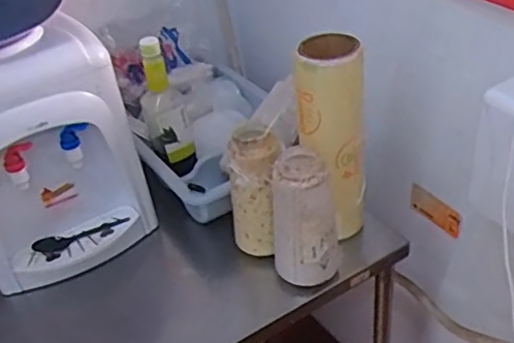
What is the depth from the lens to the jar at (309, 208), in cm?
87.7
